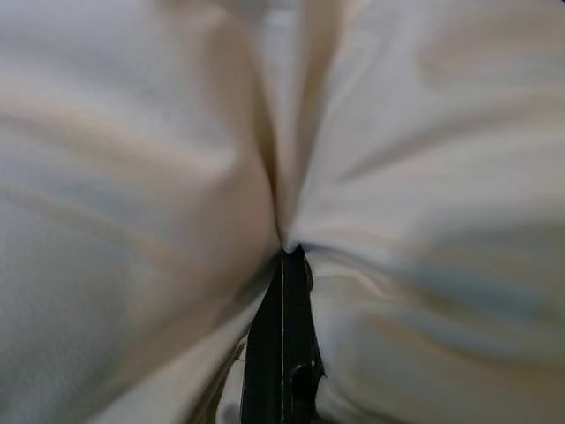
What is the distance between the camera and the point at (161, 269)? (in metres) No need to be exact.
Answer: 0.07
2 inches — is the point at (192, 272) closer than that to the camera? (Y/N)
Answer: N
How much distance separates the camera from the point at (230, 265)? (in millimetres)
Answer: 78
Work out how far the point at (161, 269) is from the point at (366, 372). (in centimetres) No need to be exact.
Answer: 4
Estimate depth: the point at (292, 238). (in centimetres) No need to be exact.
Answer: 8
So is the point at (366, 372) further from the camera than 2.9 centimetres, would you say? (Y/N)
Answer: Y
